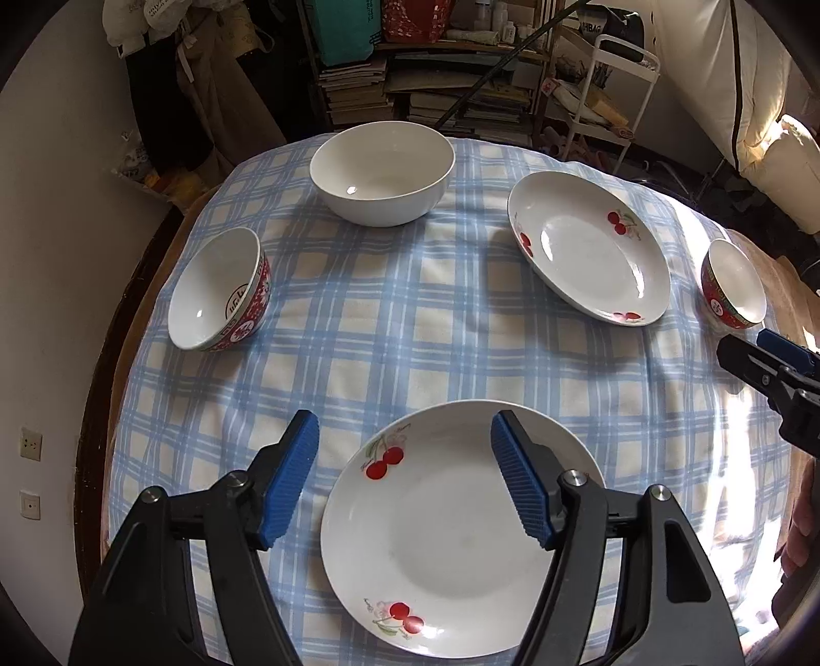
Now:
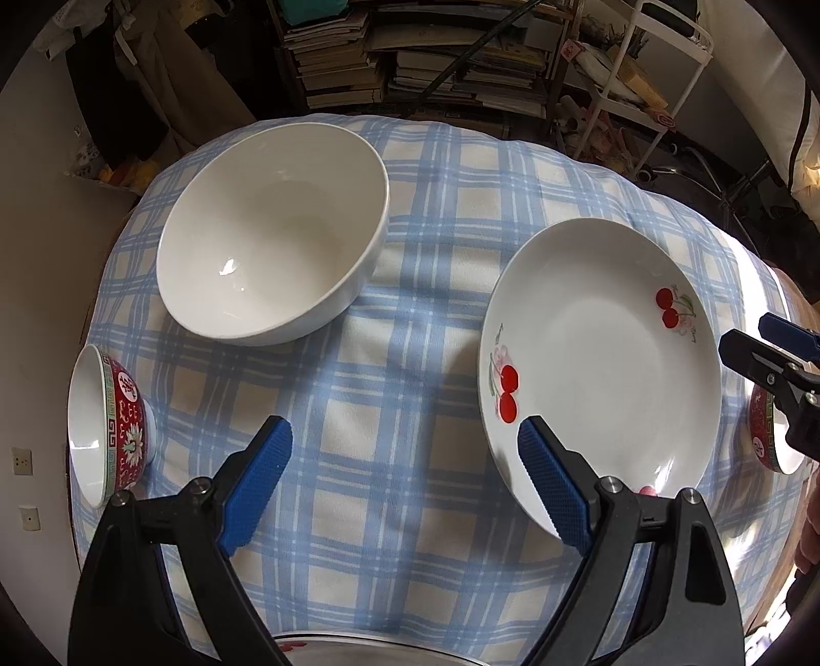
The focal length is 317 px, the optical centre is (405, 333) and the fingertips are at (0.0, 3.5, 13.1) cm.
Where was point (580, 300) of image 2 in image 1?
[557, 216]
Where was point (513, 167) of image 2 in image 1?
[511, 156]
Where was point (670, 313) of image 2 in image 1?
[620, 226]
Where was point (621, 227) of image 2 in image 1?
[577, 177]
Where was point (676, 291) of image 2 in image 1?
[620, 213]
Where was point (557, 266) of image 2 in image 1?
[541, 196]
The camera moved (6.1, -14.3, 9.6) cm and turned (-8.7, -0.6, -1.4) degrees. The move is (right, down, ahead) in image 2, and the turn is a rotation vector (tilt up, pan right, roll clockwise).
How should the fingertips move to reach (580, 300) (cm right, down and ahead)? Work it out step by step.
In image 1: (557, 216)
Lens distortion: too large to triangulate
Depth ≈ 16.9 cm
Right of the camera ≈ 10.5 cm
Down from the camera ≈ -2.0 cm
Offset = (right, down, depth) - fingertips = (10.5, -2.0, 16.9) - (0.0, 3.5, 13.1) = (10.5, -5.5, 3.8) cm
Between the fingers? no
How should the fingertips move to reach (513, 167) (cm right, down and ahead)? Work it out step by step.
In image 1: (511, 156)
Lens distortion: too large to triangulate
Depth ≈ 20.3 cm
Right of the camera ≈ 8.0 cm
Down from the camera ≈ -12.4 cm
Offset = (right, down, depth) - fingertips = (8.0, -12.4, 20.3) - (0.0, 3.5, 13.1) = (8.0, -15.9, 7.2) cm
Between the fingers? no
